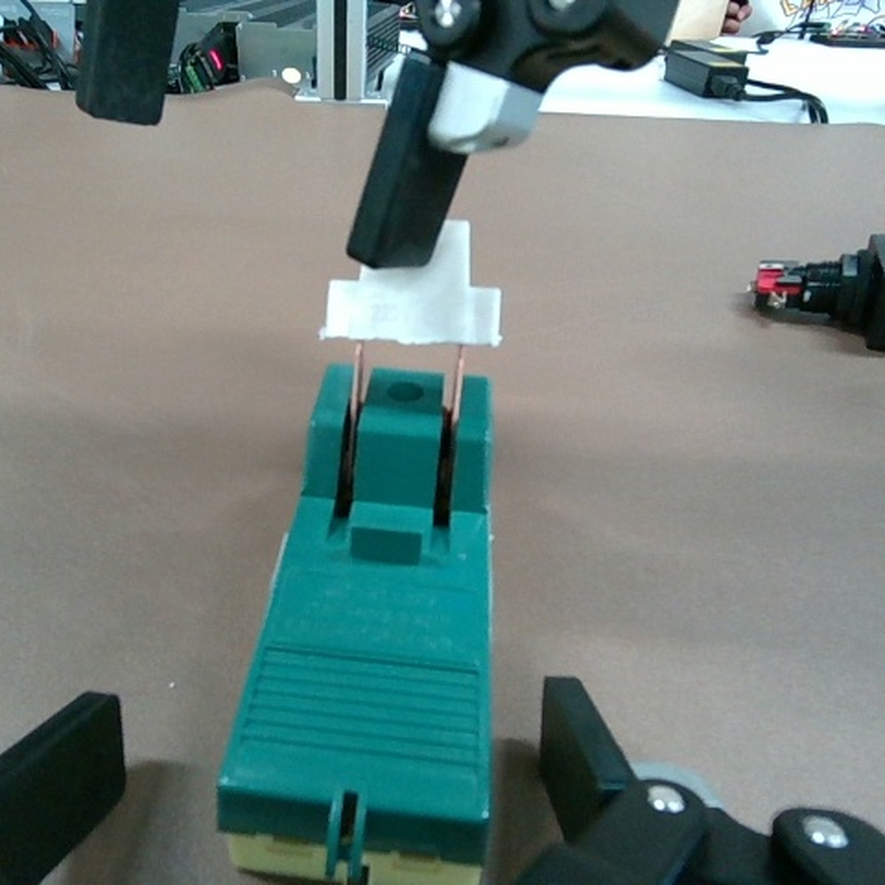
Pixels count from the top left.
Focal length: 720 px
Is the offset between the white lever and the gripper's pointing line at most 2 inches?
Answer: No
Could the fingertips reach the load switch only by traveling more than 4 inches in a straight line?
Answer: No
